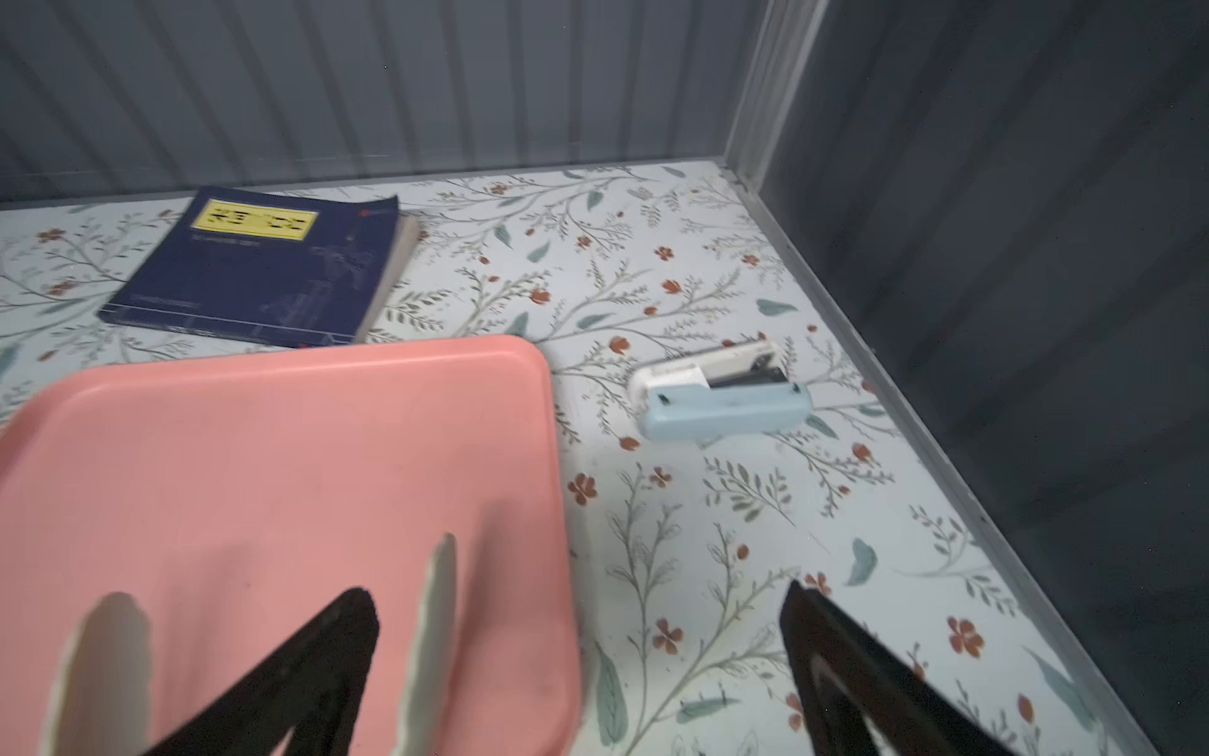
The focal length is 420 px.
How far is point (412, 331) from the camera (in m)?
0.30
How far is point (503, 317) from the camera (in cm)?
31.3
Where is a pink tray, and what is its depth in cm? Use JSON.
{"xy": [233, 486], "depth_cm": 22.8}
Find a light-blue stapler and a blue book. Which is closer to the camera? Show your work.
Light-blue stapler: pixel (720, 392), depth ≈ 24.7 cm
Blue book: pixel (266, 269), depth ≈ 31.4 cm
Depths: 24.7 < 31.4
Closer to the camera: light-blue stapler
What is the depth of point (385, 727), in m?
0.17
